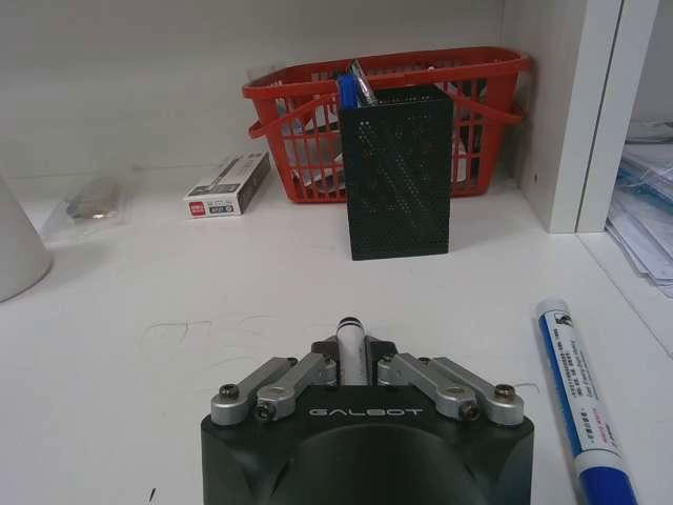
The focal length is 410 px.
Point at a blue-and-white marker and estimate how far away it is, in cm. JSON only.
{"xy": [599, 463], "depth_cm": 14.3}
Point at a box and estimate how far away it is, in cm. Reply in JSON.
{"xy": [223, 194], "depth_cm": 40.5}
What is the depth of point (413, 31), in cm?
46.4
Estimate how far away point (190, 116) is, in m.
0.554
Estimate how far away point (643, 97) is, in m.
0.462
